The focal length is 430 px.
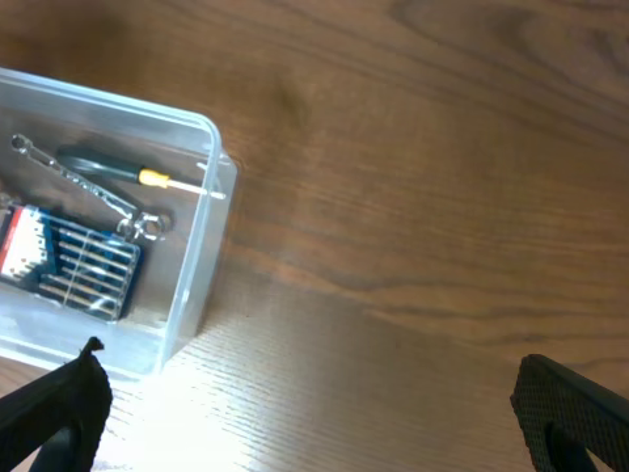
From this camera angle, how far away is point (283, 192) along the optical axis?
0.369 metres

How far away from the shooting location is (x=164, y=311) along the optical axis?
1.214 feet

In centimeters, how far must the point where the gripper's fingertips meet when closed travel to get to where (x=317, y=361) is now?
27.5

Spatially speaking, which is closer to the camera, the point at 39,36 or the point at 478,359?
the point at 478,359

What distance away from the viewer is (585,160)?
0.354 m

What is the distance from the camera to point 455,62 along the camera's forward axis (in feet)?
1.197

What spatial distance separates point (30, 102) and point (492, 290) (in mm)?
429

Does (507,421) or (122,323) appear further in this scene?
(122,323)

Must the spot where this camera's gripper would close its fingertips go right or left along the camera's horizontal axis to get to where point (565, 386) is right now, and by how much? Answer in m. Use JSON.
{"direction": "right", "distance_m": 0.047}

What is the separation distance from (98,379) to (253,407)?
292mm

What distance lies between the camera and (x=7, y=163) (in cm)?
38.6

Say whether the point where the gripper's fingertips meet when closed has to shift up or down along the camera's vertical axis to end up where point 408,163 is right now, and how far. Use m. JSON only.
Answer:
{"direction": "up", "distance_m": 0.096}

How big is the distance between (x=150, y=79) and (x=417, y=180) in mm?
256

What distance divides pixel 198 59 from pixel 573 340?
15.76 inches

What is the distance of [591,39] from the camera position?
35.8 centimetres

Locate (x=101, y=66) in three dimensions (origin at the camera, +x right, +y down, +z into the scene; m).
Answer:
(-0.197, -0.157, 0.386)

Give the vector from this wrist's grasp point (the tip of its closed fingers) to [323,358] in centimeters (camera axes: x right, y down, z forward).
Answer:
(0.9, 6.9, 26.5)

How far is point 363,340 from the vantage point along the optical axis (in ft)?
1.176

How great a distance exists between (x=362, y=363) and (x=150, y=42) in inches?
13.52

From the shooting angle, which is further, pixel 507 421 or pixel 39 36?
pixel 39 36

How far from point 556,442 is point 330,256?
0.940ft

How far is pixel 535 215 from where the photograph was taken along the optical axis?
354mm

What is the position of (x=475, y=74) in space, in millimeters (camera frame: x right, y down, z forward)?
(137, -138, 363)

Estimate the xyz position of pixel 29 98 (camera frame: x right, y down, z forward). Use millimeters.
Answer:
(-246, -118, 359)

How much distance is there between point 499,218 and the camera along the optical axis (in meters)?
0.356
